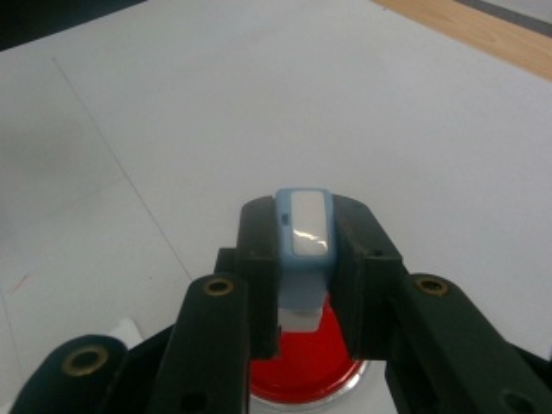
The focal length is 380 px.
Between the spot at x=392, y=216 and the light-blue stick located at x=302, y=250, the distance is 14.6 cm.
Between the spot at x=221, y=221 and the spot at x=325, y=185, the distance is 6.9 cm.
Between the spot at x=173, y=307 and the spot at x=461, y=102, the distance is 24.4 cm.
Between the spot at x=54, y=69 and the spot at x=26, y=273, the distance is 22.0 cm.
